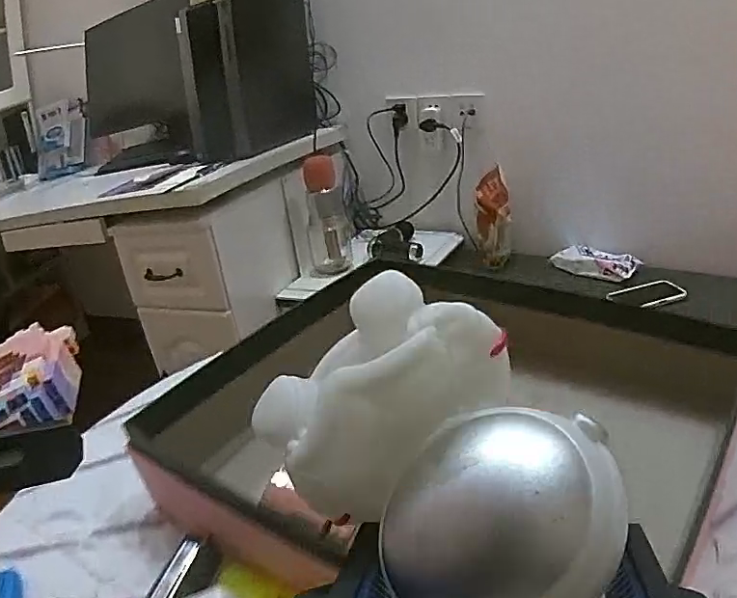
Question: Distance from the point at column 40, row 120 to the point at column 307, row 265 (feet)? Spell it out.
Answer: five feet

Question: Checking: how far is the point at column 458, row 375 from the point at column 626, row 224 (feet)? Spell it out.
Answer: four feet

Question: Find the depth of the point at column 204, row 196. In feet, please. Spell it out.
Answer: four feet

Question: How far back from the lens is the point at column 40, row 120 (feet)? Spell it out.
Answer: seven feet

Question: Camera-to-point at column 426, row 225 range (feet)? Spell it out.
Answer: five feet

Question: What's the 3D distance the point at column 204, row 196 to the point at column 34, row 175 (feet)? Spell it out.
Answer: five feet

